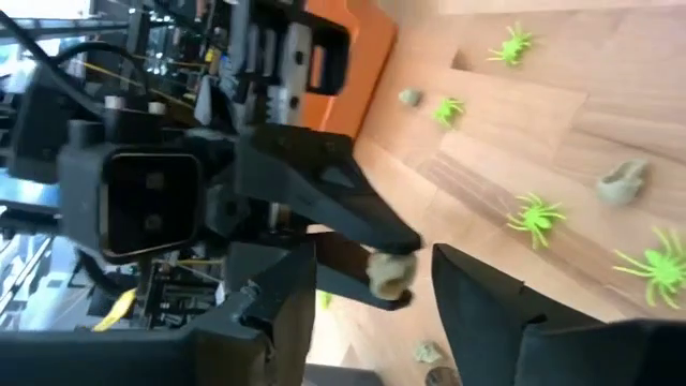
From this vantage point, how far off is point 392,74? [millimetres]
Answer: 393 millimetres.
What's the depth of point 66,137 in this frame? [millimetres]
Answer: 177 millimetres.
What distance separates point 505,337 from the camera? [millimetres]
Answer: 68 millimetres.
I want to know how far point 489,241 is from the camera. [millimetres]
Answer: 235 millimetres.
I'm wondering how far point 66,137 is from point 356,43. [millimetres]
Answer: 289 millimetres.
Determine the distance from point 489,241 to point 392,74. [millimetres]
Answer: 235 millimetres.
